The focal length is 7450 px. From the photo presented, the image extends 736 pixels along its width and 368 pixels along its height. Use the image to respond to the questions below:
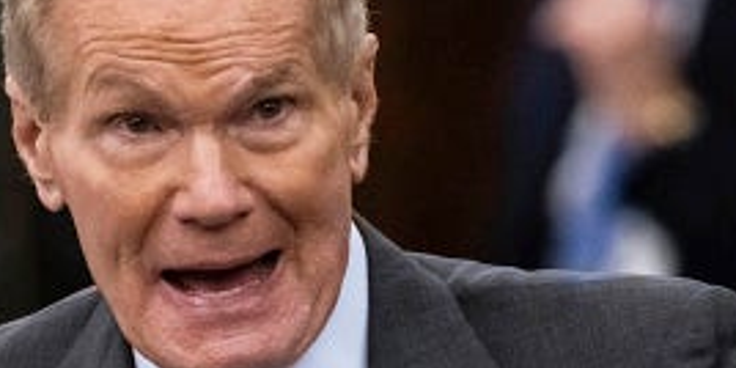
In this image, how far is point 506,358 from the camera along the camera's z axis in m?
5.05

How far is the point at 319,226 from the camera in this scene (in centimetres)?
490

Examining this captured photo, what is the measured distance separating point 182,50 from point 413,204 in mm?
10726

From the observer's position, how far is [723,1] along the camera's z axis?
10467mm

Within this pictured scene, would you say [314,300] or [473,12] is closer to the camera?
[314,300]

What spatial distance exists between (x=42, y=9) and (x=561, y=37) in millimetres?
5778

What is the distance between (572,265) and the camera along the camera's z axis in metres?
10.5

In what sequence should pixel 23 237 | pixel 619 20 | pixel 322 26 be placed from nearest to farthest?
1. pixel 322 26
2. pixel 619 20
3. pixel 23 237

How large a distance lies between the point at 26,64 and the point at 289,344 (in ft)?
0.93

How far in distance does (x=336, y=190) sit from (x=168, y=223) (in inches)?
4.5

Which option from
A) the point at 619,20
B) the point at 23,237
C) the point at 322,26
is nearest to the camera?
the point at 322,26

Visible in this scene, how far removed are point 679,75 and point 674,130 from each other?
149mm

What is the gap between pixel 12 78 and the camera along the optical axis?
5.12 m

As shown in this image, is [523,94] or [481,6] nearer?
[523,94]

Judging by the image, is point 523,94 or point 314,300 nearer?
point 314,300

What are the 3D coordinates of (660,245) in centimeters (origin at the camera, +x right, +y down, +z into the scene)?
(41, 9, 1043)

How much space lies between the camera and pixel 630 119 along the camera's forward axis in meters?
10.5

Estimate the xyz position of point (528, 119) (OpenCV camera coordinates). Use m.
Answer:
(0.23, -0.09, 10.90)

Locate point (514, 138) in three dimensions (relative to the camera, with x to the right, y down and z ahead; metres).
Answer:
(0.22, -0.07, 11.02)

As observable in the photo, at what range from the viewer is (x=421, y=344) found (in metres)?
5.08

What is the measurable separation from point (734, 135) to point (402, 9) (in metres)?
5.18

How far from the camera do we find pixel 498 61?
1568 centimetres

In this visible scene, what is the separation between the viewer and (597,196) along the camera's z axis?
34.5ft
